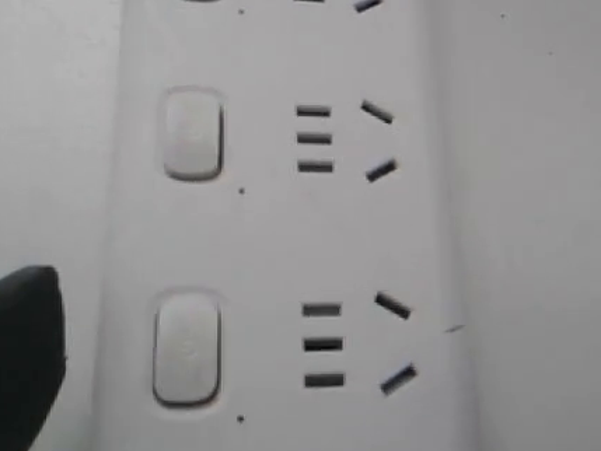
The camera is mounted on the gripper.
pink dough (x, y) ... not in the image
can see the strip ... yes
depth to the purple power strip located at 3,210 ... not found
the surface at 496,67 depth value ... 7.3 inches
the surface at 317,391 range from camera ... 5.1 inches
